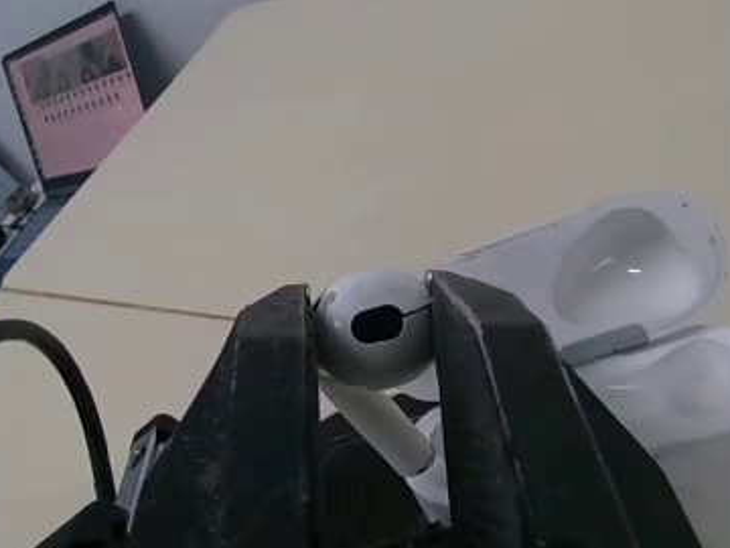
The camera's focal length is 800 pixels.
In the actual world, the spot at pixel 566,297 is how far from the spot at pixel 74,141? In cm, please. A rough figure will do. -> About 111 centimetres apart.
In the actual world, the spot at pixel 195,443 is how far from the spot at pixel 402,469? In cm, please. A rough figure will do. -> About 6 centimetres apart.
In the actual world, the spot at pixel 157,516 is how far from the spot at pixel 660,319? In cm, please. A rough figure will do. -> About 7 centimetres apart.
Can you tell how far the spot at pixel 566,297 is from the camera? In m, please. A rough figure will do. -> Approximately 0.11 metres.
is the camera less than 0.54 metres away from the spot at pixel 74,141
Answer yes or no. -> No
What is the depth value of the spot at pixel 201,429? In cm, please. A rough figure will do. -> I'd estimate 7 centimetres.
